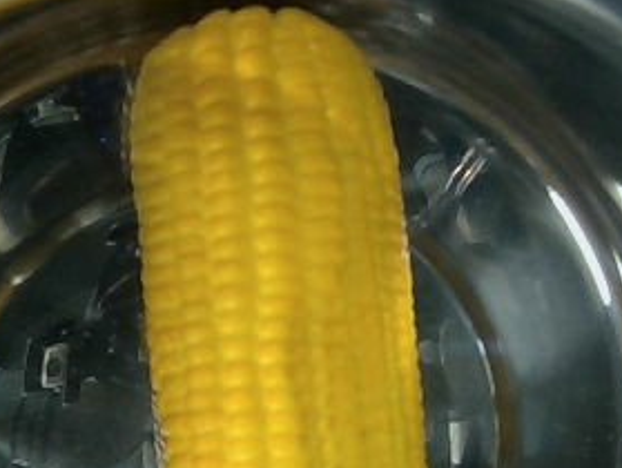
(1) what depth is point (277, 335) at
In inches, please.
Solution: 7.1 inches
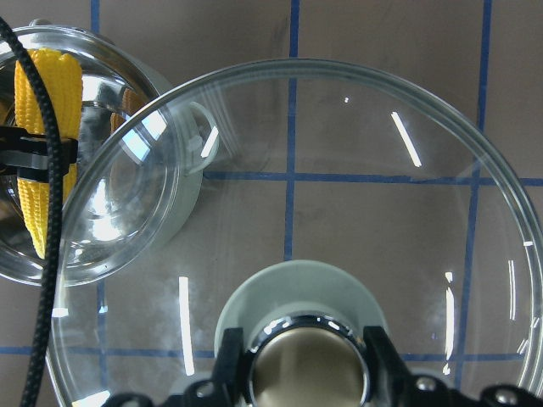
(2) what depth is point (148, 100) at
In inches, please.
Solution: 14.2 inches
